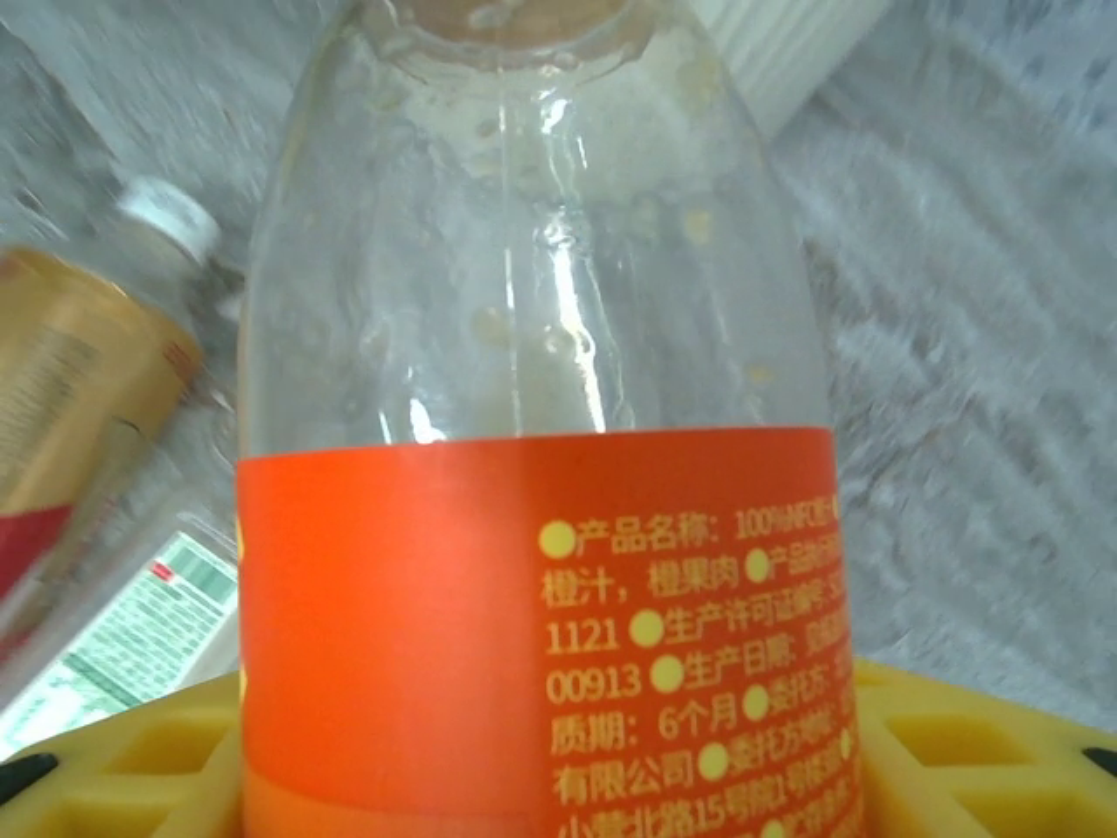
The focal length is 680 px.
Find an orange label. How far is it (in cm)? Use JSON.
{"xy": [548, 636], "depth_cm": 5.0}
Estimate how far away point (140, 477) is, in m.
0.25
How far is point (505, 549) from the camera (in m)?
0.05
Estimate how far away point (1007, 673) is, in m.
0.30
